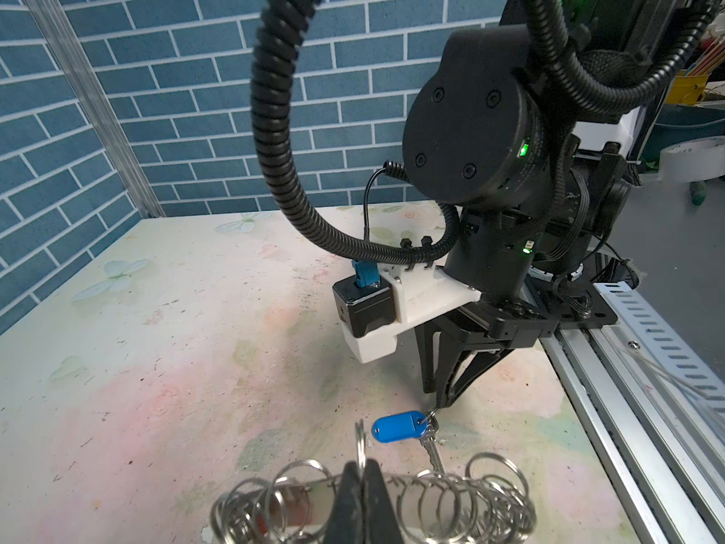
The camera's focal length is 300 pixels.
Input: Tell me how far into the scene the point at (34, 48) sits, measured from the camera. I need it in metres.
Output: 0.529 m.
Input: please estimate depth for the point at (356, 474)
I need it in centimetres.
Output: 8.2 cm.
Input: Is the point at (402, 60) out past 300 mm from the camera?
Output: Yes.
